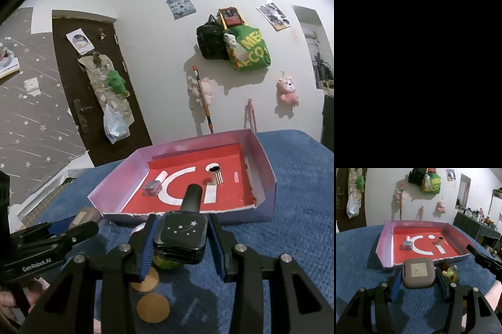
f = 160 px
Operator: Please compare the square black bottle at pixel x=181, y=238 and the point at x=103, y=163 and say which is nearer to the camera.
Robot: The square black bottle at pixel x=181, y=238
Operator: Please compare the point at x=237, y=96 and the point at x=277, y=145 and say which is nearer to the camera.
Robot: The point at x=277, y=145
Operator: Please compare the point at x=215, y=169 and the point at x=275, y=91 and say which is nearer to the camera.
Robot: The point at x=215, y=169
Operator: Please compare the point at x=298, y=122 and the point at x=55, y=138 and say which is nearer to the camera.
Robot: The point at x=55, y=138
